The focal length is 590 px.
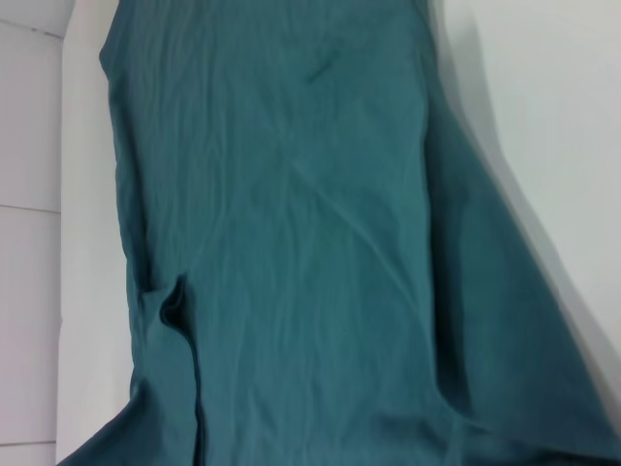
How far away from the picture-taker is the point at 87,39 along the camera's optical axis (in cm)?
96.8

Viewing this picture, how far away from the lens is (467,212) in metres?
0.24

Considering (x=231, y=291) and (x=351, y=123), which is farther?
(x=231, y=291)

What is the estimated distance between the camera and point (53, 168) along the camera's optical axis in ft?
3.54

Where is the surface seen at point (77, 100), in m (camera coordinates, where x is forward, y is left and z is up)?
(0.998, 0.401, 0.227)

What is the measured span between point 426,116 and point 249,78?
0.21 metres

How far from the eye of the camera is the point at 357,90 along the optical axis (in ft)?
1.01

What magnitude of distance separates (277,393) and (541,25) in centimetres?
23.4

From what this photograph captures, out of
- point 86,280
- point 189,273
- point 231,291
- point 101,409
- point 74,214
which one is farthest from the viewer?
point 74,214

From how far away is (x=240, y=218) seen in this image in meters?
0.41

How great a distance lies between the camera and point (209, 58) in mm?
502

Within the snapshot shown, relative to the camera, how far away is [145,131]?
639 millimetres

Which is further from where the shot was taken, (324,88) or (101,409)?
(101,409)

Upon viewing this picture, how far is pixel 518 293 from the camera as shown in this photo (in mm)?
215

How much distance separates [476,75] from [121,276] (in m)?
0.52

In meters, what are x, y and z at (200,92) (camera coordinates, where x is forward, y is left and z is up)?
(0.511, 0.100, 0.124)

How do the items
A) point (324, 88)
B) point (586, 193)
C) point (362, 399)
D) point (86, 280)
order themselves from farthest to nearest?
point (86, 280), point (324, 88), point (362, 399), point (586, 193)

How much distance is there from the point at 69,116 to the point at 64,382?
1.531ft

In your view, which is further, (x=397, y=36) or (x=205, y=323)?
(x=205, y=323)

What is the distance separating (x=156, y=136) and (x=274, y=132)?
0.857 ft

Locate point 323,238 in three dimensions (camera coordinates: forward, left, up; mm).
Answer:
(320, -4, -1)

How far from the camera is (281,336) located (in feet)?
1.14

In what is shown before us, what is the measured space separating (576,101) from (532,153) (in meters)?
0.02
